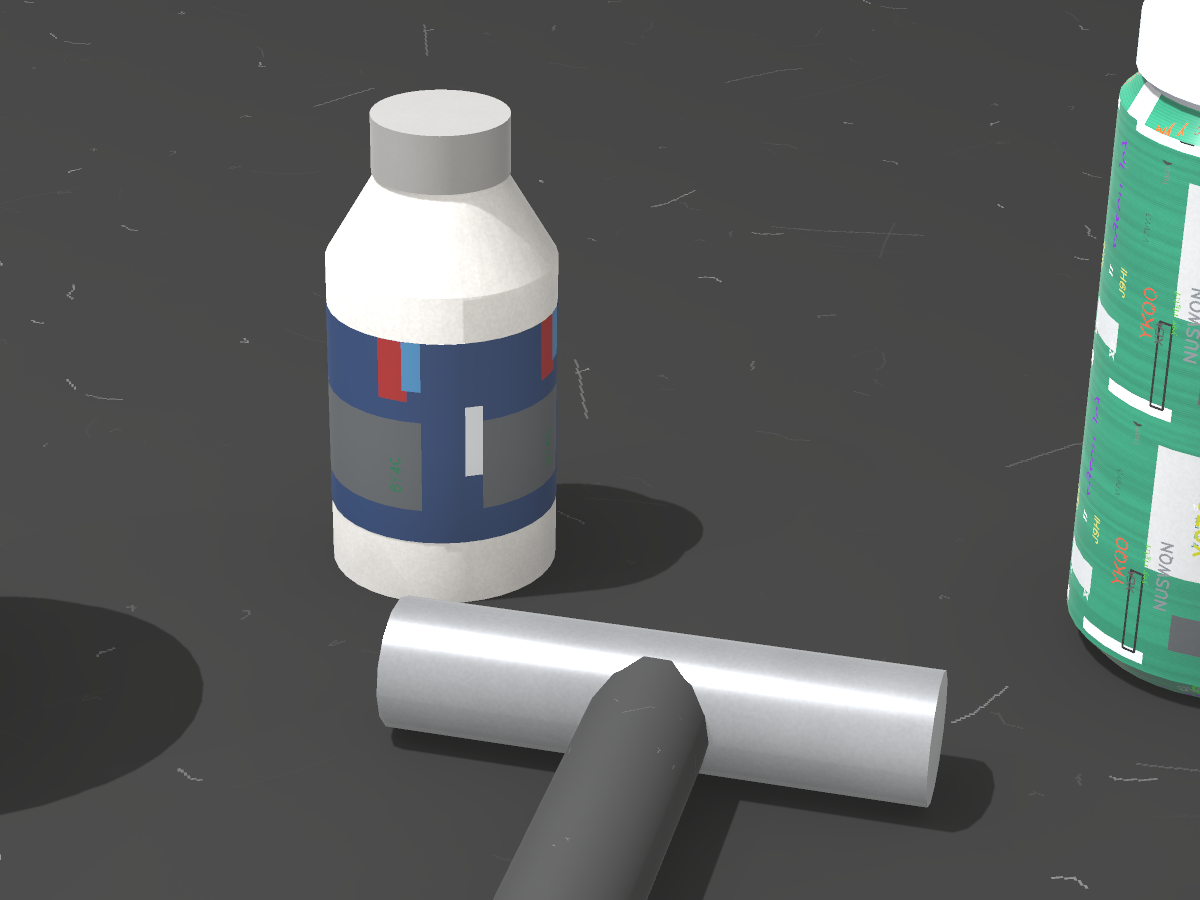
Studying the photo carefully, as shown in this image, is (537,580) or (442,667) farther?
(537,580)

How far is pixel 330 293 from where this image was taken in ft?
1.931

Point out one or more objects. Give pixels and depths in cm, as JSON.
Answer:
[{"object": "hammer", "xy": [650, 727], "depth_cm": 51.3}]

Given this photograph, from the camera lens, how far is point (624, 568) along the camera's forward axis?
620mm

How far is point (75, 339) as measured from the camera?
0.729 metres

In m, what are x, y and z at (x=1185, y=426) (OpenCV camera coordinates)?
(0.116, -0.005, 0.544)

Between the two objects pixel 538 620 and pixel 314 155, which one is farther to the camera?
pixel 314 155

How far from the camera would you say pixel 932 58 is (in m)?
0.958

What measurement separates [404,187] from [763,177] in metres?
0.291

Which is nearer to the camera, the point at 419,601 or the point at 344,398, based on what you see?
the point at 419,601

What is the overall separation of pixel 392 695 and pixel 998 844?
122 millimetres

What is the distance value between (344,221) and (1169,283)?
17.6cm

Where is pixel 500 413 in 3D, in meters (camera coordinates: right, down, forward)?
(-0.021, -0.008, 0.588)

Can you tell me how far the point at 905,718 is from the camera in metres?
0.521

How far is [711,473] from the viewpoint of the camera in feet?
2.177

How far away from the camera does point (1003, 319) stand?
751 millimetres

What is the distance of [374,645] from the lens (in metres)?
0.587

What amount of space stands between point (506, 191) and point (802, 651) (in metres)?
0.120
